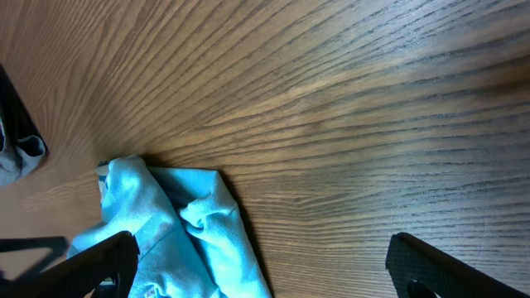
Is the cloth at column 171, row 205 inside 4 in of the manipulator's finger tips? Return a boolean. false
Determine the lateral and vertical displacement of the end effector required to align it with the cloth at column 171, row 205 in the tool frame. left: 3.2 in, down: 2.8 in
